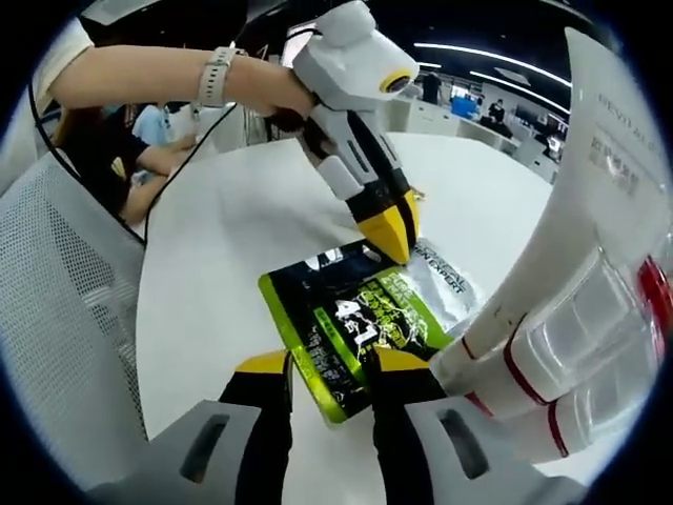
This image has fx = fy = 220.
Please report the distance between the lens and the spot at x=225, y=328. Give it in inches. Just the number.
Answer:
5.2
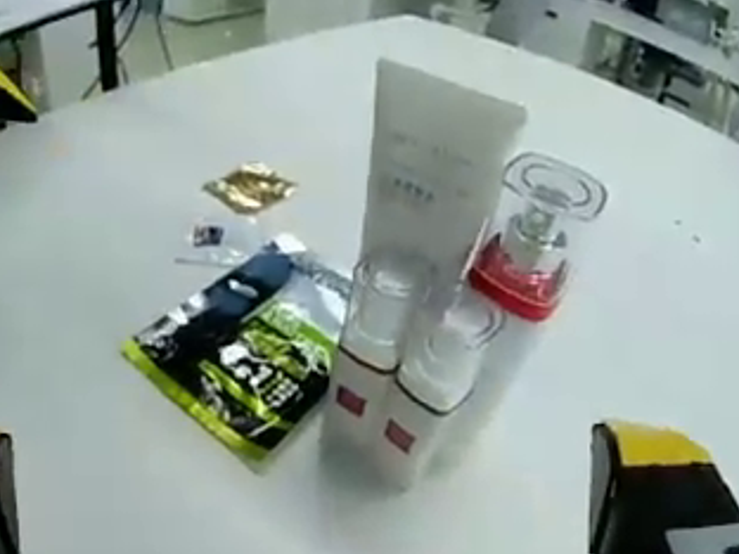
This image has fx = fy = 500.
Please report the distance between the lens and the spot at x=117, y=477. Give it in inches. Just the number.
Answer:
8.7
